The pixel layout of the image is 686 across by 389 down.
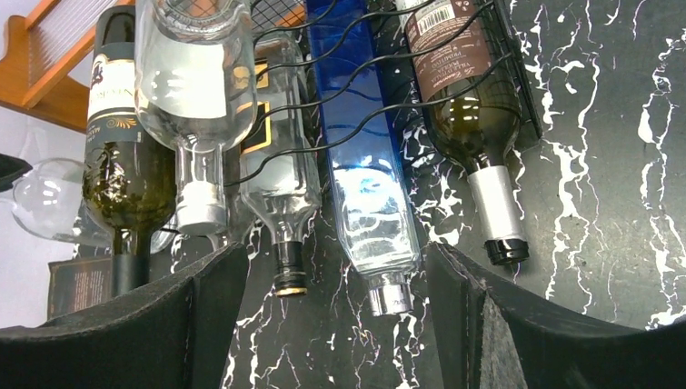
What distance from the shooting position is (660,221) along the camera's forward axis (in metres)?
0.27

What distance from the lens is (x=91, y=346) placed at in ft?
0.20

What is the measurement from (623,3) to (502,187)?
19.7cm

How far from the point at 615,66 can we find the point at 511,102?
10.6 cm

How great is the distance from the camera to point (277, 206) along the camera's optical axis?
36.6 cm

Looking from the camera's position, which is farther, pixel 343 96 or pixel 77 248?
pixel 77 248

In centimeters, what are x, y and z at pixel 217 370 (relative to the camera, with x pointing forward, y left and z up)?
(11.8, 3.8, -5.3)

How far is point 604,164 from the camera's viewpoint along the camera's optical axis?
0.30m

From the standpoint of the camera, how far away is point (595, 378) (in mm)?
50

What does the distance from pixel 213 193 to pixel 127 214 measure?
9.0cm

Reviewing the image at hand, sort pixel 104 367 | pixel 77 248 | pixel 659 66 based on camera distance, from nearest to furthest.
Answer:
pixel 104 367, pixel 659 66, pixel 77 248

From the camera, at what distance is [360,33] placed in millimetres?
364

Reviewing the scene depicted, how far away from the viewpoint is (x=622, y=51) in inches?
12.23

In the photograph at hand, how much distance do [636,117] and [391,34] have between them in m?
0.25

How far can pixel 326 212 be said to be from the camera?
0.42m

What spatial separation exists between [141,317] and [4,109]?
72.0 centimetres

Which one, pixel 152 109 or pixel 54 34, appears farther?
pixel 54 34

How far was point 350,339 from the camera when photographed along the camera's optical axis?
1.223ft

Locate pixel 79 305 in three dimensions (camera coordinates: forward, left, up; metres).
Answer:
(0.586, 0.388, -0.165)

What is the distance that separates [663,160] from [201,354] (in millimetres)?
333

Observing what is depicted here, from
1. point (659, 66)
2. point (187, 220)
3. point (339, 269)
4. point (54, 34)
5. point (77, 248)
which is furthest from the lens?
point (77, 248)

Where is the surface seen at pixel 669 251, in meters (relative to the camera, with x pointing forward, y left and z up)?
(0.266, -0.231, -0.040)
